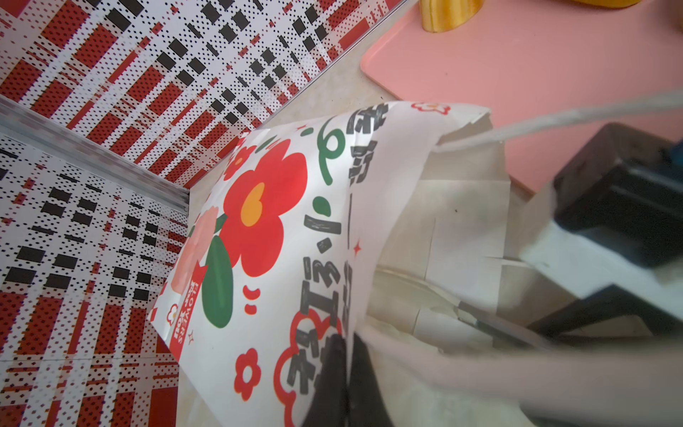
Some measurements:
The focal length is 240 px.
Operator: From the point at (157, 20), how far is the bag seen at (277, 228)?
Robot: 17.3 in
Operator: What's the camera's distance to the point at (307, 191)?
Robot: 6.2 in
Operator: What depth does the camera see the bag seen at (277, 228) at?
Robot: 6.4 in
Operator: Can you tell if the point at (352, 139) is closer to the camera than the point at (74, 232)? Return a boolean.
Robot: true
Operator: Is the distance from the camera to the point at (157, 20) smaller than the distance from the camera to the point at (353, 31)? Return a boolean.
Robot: true
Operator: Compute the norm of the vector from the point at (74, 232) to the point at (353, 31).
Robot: 23.5 in
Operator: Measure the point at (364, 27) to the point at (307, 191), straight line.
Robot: 19.2 in
